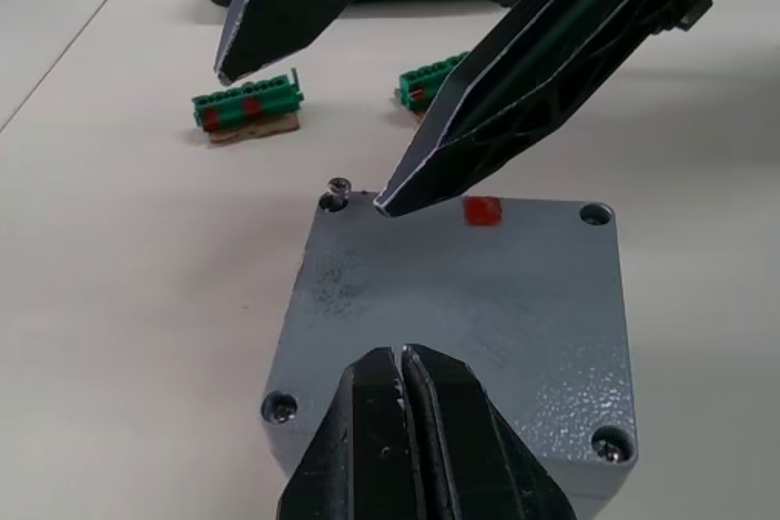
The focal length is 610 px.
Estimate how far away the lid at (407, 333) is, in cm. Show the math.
Actual size ≈ 7.8 cm
Edges: (284, 314), (632, 370)
Size in pixels = √((632 − 284)² + (370 − 314)²) = 352 px
Distance from the camera = focal length × actual size / size in pixels = 610 × 7.8 / 352 = 13.5 cm
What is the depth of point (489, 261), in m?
0.147
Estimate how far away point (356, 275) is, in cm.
14.9
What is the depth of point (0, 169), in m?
0.280
